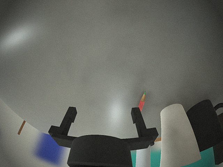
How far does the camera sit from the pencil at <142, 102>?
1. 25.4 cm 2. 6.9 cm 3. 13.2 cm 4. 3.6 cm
3
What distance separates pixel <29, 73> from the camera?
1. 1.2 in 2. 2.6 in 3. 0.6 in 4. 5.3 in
4
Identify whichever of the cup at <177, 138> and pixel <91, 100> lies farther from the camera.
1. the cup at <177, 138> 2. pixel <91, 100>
2
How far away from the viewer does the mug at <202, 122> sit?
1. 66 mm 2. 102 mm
2
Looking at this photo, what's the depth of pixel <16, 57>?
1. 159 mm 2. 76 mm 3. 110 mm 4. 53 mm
3
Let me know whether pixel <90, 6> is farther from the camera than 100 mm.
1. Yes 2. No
2
